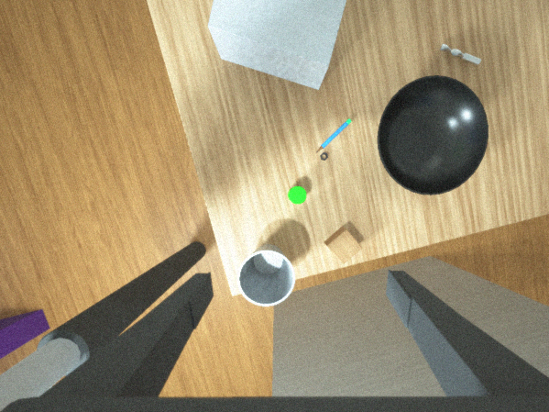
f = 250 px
Input: What translation of the gripper, in its own frame, lands the fingertips on the pencil at (334, 135), in mm?
Output: right 67 millimeters, up 96 millimeters, forward 342 millimeters
Input: Is the block at (343, 245) right of the gripper or left of it?
Output: right
Input: How far do I shift left or right to line up with the spot at (303, 171), in mm?
Output: right 11 millimeters
Input: the move, not forward, that aims the claw at the box at (278, 36), in mm?
Output: left 29 millimeters, up 226 millimeters
Input: The spot at (432, 188): how do the jaws need to move on all three axes to get there, in mm?
Output: right 241 millimeters, up 5 millimeters, forward 310 millimeters
Input: What lateral offset separates the cup at (266, 276) from the gripper's fingertips, in mm?
Output: left 58 millimeters
Input: In which lateral direction, left or right, does the spot at (342, 222) sit relative to the gripper?
Output: right
